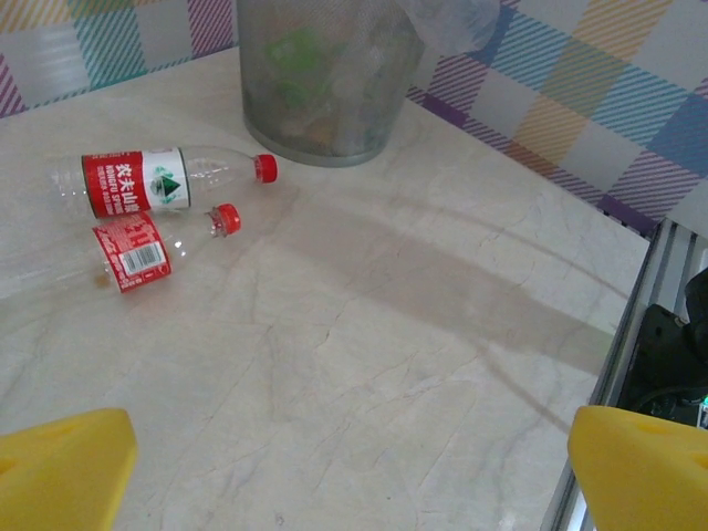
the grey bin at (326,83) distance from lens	48 centimeters.
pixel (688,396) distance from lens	42 centimeters.
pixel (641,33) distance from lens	56 centimeters.
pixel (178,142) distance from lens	55 centimeters.
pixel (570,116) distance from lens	67 centimeters.
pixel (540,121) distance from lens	70 centimeters.
